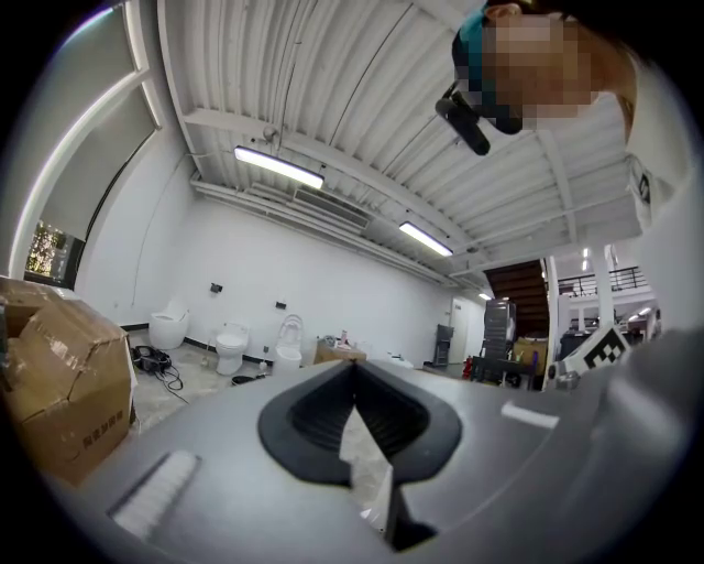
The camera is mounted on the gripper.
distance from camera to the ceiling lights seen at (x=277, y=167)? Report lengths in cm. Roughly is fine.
It's 160 cm away.
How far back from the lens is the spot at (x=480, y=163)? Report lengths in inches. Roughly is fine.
I'd say 51 in.
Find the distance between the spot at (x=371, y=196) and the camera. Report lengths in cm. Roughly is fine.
229 cm.
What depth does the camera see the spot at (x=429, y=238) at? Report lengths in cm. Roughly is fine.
The camera is 237 cm from the spot at (x=429, y=238).
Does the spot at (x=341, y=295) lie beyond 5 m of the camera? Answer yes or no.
no
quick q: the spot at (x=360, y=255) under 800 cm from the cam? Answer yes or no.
yes
